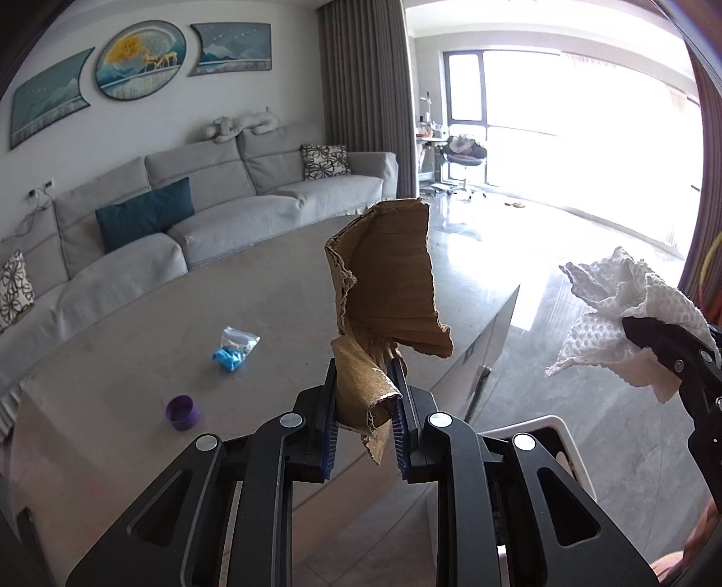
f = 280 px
Operator: I'm checking: the table at (136, 325) further than 0.9 metres from the camera?
Robot: no
Operator: Is the distance from the camera to the spot at (265, 363) greater than the distance to the spot at (192, 93)?
Robot: no
Operator: If I'm looking through this camera, how far away is the spot at (531, 325) (m)?
Robot: 1.01
Operator: Along the camera's optical axis, how much farther is the spot at (465, 91) than the spot at (349, 138) (m)?
Robot: 0.62
Operator: the spot at (225, 119) further from lens than the spot at (402, 160)
Robot: no
